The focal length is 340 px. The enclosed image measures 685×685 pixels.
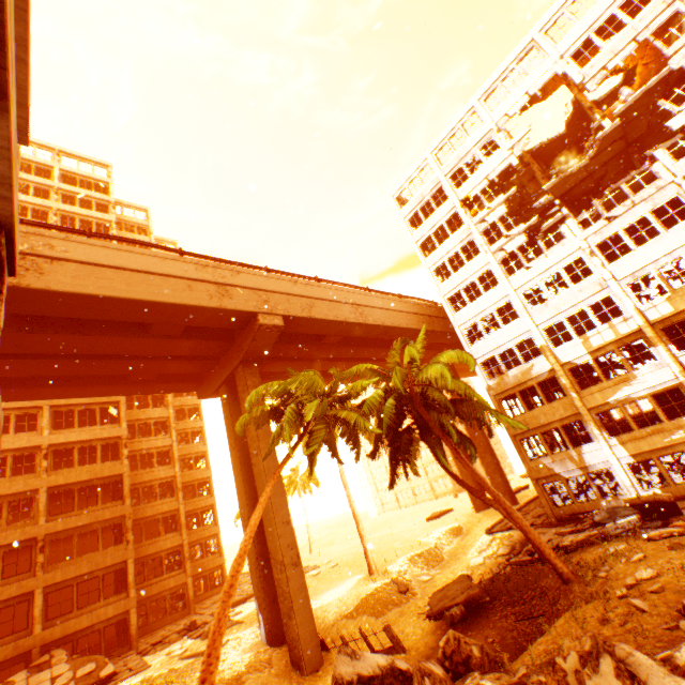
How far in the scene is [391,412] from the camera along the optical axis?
17422 mm

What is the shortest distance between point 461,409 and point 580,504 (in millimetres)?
11591

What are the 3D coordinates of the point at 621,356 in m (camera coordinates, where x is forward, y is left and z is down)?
(19.94, -16.23, 0.84)

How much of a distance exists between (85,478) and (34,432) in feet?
16.1

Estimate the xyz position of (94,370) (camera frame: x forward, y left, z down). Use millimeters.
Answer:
(20375, 14740, 1687)

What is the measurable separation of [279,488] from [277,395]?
7694mm

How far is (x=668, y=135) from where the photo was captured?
24.5 meters

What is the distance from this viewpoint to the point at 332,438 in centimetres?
1452

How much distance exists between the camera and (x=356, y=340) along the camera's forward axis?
98.2 feet

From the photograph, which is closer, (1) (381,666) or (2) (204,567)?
(1) (381,666)

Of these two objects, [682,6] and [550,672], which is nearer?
[550,672]

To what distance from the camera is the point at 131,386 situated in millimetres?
23562

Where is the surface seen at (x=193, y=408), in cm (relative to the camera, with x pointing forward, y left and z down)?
(4275, 1864, 822)

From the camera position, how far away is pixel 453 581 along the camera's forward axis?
729 inches

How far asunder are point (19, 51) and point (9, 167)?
10.6 feet

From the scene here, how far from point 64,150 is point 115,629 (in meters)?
50.0

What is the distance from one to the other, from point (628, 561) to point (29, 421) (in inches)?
1520

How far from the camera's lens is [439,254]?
29328 millimetres

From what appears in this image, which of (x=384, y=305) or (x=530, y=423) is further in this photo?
(x=384, y=305)

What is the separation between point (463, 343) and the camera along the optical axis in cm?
2730

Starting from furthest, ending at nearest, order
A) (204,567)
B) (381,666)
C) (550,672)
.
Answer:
(204,567) → (381,666) → (550,672)

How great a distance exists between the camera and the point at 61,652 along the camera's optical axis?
1995 centimetres

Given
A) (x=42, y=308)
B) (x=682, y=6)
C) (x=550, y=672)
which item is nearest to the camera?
(x=550, y=672)
